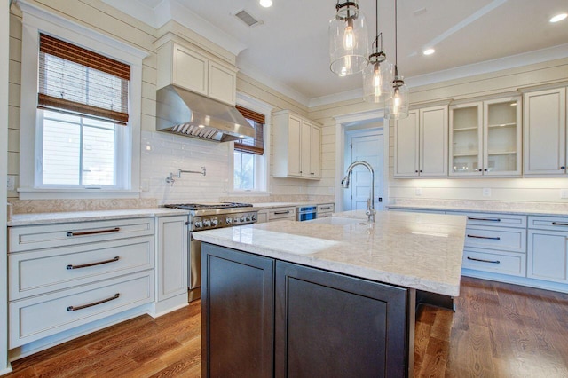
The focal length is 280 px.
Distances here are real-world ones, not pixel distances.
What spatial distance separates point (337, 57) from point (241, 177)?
2.81 metres

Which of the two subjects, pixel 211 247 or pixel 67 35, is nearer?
pixel 211 247

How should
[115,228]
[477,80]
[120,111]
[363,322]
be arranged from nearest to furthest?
[363,322] → [115,228] → [120,111] → [477,80]

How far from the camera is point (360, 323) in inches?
33.9

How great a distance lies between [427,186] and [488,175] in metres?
0.81

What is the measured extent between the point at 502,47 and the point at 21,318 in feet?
17.6

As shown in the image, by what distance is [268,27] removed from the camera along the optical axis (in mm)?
3076

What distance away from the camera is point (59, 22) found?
225 cm

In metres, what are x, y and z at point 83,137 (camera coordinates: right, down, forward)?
(-1.80, -0.47, 2.47)

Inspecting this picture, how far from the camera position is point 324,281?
93cm

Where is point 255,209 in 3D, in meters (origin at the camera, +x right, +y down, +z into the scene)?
(-0.34, 0.24, 3.24)

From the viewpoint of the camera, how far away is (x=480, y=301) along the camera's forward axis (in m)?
2.83

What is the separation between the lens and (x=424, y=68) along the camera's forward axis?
13.3ft

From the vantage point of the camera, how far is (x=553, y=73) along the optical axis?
3479mm

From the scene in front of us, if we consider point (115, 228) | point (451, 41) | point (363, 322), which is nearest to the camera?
point (363, 322)

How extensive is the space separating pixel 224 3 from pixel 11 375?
3.25 metres

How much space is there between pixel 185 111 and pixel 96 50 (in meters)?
0.92

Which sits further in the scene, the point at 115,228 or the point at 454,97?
the point at 454,97

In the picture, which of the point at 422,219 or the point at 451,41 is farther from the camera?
the point at 451,41

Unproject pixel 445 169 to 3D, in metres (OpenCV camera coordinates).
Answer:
(2.28, -0.28, 3.91)

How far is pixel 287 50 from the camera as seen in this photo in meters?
3.57

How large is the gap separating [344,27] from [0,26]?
6.59 ft

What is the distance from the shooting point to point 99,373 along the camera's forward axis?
65.9 inches
